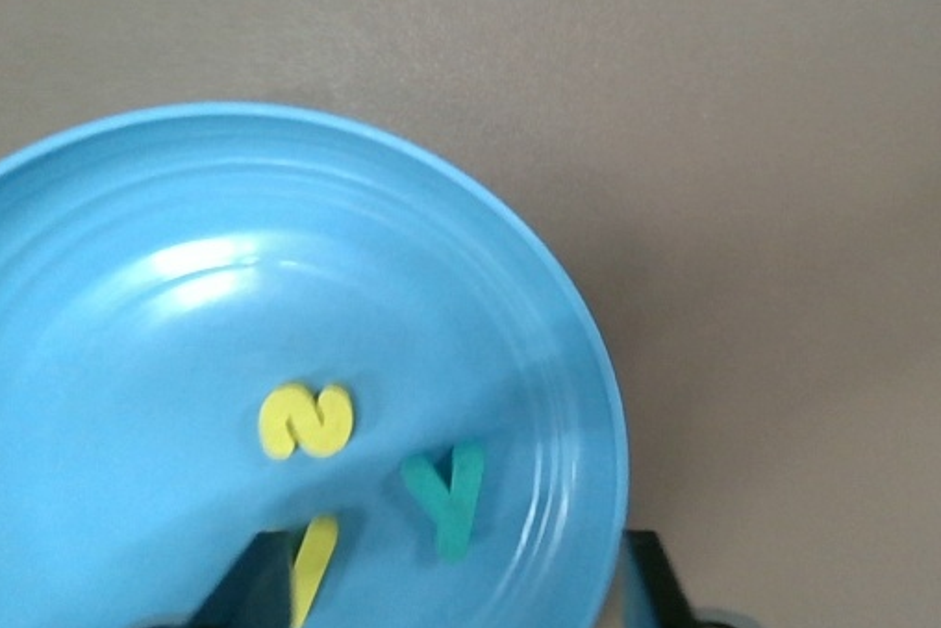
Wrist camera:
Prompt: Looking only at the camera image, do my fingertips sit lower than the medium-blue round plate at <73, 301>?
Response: yes

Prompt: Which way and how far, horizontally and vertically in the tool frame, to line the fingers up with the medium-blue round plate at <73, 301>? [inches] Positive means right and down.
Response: (-4.0, -2.2)

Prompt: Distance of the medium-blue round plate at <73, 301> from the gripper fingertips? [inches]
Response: 4.7

